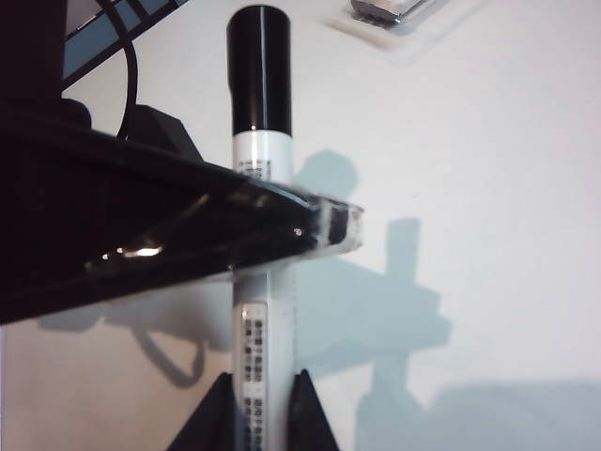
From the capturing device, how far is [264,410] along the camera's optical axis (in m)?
0.09

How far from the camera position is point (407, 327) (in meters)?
0.20

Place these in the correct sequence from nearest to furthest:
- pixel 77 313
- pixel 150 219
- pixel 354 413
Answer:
pixel 150 219 → pixel 354 413 → pixel 77 313

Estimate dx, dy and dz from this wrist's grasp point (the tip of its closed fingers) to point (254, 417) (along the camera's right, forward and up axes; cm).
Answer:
(-0.2, -0.6, -0.3)

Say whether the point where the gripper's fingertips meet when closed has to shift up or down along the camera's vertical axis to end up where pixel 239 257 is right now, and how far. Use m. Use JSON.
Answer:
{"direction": "up", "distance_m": 0.031}

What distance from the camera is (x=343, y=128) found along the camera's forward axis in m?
0.31

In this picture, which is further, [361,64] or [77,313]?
[361,64]

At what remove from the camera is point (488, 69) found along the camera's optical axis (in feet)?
0.93

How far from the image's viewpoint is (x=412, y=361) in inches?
7.45

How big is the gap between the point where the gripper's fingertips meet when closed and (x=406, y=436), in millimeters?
103

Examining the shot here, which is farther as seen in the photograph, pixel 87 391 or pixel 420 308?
pixel 87 391

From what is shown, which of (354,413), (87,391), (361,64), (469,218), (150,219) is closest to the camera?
(150,219)

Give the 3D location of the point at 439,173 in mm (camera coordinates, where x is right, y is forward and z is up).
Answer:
(77, 247, 29)

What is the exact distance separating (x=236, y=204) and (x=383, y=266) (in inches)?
6.07

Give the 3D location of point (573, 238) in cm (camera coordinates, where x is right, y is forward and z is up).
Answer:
(12.0, 19.2, -0.6)

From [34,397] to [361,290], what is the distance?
0.735 ft

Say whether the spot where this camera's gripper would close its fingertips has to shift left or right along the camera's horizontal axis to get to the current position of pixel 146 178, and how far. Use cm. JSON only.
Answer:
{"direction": "left", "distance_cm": 2.2}

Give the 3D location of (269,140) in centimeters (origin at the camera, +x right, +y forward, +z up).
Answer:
(-0.8, 9.8, 1.9)

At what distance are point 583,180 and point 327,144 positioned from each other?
15.9 cm

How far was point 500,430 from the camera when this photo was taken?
0.16 meters

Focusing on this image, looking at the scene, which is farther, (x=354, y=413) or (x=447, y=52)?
(x=447, y=52)

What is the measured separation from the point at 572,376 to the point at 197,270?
152 millimetres

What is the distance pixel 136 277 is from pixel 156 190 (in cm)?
1.7

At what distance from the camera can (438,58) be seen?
12.29 inches

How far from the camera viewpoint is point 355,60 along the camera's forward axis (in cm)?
35.7

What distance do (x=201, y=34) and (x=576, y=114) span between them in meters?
0.46

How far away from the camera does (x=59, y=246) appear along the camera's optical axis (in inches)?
3.32
